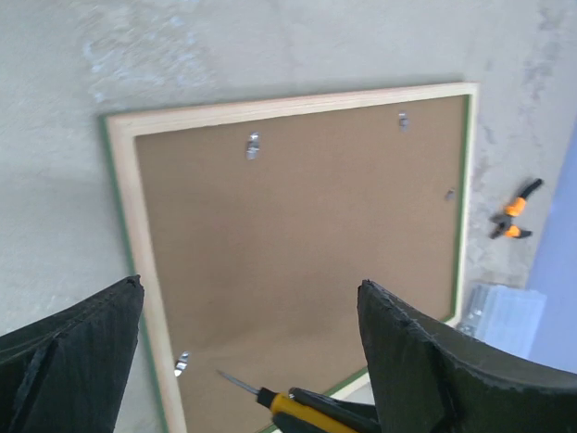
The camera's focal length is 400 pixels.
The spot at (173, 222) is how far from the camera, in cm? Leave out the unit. 29.7
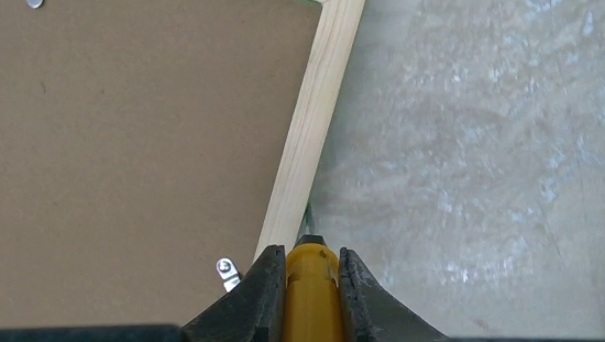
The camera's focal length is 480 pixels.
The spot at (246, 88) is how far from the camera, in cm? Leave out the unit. 20.4
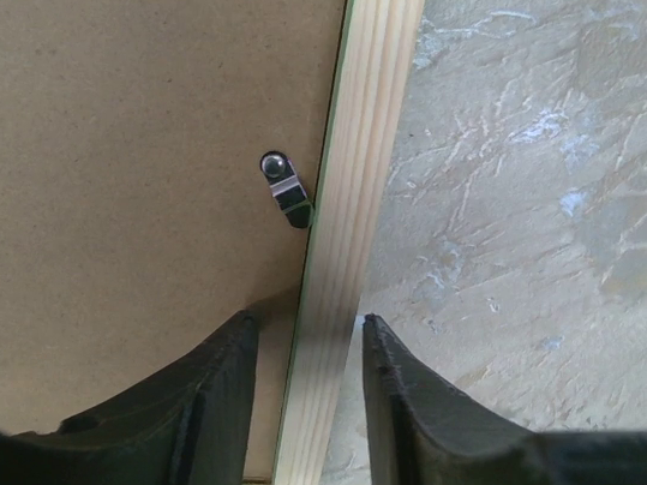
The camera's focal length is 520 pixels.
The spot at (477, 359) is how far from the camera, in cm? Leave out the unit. 17.9
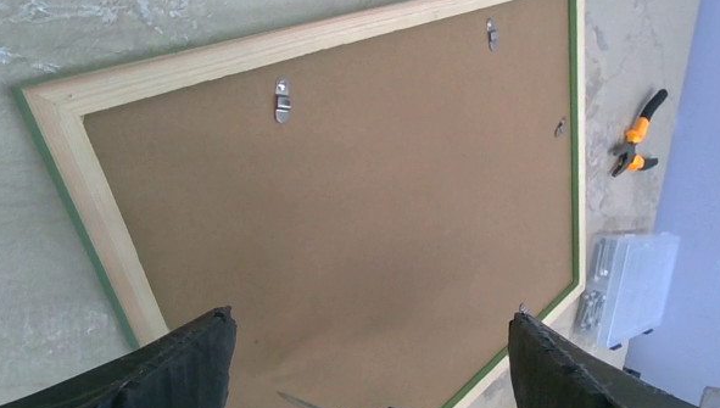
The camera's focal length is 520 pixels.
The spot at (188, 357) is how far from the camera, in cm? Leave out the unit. 11.2
